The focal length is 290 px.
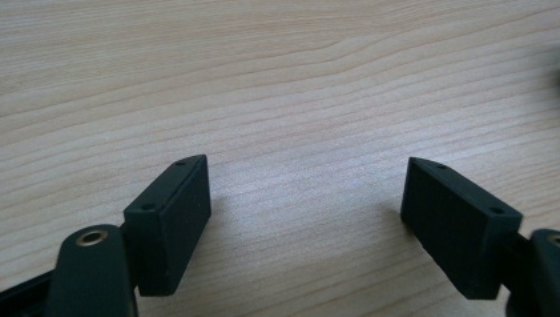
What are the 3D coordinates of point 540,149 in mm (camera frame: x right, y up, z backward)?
(111, 4, -122)

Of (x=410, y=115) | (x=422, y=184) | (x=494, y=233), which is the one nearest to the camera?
(x=494, y=233)

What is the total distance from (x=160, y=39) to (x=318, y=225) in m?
0.12

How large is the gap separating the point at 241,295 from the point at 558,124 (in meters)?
0.15

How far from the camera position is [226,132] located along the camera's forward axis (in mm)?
124

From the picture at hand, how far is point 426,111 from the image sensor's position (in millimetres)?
131

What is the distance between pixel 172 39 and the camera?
15.1cm

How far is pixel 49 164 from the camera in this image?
0.12 metres

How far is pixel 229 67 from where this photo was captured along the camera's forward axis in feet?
0.47

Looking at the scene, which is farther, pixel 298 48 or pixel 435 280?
pixel 298 48

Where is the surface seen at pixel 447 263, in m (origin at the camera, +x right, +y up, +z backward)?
(0.043, -0.027, -0.074)

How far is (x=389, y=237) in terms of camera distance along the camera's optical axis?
0.10 meters

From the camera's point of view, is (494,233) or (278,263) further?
(278,263)

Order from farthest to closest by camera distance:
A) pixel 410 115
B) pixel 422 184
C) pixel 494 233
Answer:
pixel 410 115, pixel 422 184, pixel 494 233

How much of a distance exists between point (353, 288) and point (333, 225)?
0.071 ft

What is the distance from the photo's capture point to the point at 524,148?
0.401 ft

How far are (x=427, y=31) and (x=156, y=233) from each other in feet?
0.55

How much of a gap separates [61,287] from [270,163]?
80mm

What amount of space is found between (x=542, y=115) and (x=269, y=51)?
130mm

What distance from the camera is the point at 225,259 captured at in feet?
0.33

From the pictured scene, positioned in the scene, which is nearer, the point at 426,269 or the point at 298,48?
the point at 426,269

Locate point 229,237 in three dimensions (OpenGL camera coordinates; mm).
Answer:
(-18, -28, -104)

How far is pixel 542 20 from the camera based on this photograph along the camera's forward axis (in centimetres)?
16.1
